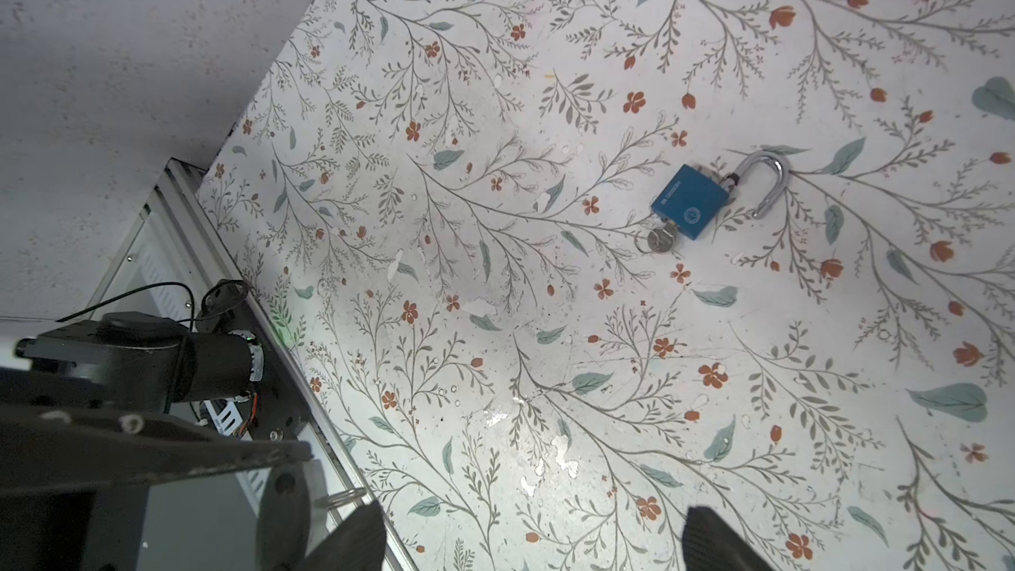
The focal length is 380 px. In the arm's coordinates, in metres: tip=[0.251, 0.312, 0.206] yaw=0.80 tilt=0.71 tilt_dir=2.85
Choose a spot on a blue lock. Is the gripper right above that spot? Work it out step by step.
Blue lock: pixel (690, 202)
Spot straight below the gripper: (628, 427)
Gap right in the picture ≈ 0.051 m
Gap up in the picture ≈ 0.143 m
Picture right, in the arm's axes = (cos(yaw), sin(yaw)) = (cos(0.80), sin(0.80)) = (0.697, 0.717)
Picture up, in the arm's axes = (-sin(yaw), cos(yaw)) = (-0.717, 0.697)
Move = gap right × picture right + gap up × picture up = 0.051 × (0.697, 0.717) + 0.143 × (-0.717, 0.697) = (-0.067, 0.136) m
New position = tip + move = (0.251, 0.312) + (-0.067, 0.136) = (0.184, 0.448) m
Length of the move = √((-0.067)² + 0.136²) = 0.152 m
Lined up (within 0.02 m)? 0.152 ≥ 0.02, so no
